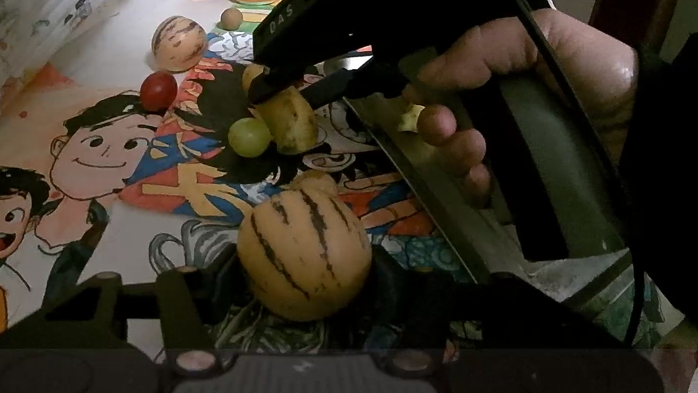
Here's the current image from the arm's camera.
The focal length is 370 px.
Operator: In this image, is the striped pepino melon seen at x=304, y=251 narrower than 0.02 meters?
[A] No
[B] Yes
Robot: [A]
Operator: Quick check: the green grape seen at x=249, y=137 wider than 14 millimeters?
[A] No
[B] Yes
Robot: [B]
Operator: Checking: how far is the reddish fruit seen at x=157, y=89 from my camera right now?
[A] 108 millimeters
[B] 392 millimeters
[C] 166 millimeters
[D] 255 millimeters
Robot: [D]
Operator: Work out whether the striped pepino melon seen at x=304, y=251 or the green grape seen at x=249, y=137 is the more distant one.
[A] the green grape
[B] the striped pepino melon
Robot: [A]
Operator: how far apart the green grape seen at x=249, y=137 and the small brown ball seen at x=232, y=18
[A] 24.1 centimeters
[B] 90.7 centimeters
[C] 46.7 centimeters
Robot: [A]
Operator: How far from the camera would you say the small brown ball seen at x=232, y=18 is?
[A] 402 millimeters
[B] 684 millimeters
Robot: [A]
